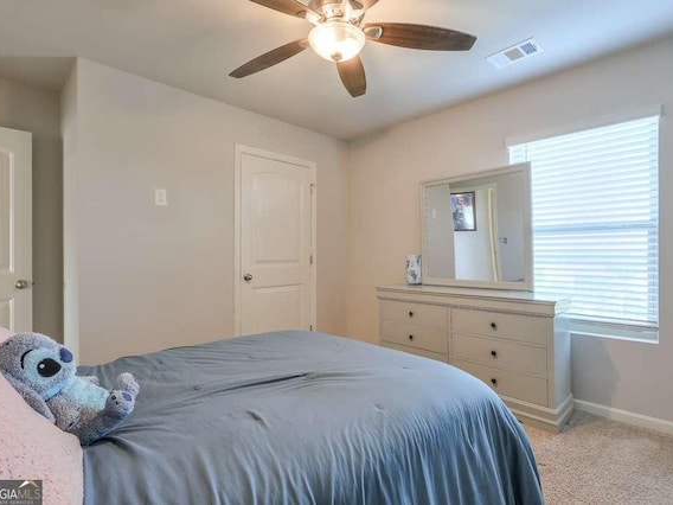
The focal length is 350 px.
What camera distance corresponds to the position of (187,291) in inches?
110

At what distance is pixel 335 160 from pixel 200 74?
1715mm

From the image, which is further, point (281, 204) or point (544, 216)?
point (281, 204)

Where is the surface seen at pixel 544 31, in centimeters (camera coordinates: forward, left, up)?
(201, -120, 128)

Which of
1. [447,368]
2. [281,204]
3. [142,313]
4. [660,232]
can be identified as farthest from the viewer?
[281,204]

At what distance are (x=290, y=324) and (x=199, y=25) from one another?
2.48 meters

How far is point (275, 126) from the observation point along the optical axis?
338 cm

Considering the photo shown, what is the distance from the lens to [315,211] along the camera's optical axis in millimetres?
3713

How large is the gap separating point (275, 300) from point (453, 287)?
1.63m

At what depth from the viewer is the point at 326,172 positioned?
12.6 ft

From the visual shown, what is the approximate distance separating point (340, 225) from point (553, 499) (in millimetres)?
2953

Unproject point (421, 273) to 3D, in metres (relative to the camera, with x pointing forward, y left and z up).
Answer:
(3.29, -0.80, -0.20)

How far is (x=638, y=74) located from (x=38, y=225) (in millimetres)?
4346

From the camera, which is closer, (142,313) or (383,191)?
(142,313)

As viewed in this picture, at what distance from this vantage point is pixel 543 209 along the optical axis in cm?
266

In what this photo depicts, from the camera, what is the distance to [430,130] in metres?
3.29

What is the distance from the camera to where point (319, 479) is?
802 mm

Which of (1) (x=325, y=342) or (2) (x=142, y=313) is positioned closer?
(1) (x=325, y=342)

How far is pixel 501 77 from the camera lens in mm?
2555

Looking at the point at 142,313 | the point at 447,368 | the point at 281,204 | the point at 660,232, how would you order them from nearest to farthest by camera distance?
the point at 447,368 → the point at 660,232 → the point at 142,313 → the point at 281,204

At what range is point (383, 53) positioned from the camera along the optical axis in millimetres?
2233

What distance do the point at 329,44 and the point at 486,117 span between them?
1854 millimetres

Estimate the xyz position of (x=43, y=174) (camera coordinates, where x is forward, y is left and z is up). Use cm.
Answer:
(280, 227, 60)
